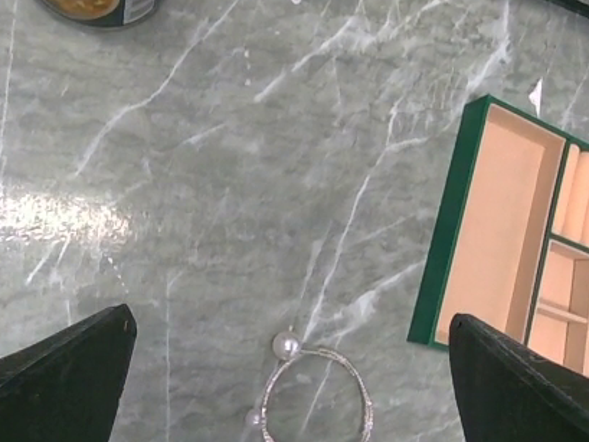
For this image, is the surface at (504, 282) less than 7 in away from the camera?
no

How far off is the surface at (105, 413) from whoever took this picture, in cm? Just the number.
13.0

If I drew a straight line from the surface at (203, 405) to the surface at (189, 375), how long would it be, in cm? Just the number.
1.8

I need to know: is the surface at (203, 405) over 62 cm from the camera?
no

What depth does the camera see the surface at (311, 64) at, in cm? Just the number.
32.9

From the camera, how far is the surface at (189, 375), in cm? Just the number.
29.0

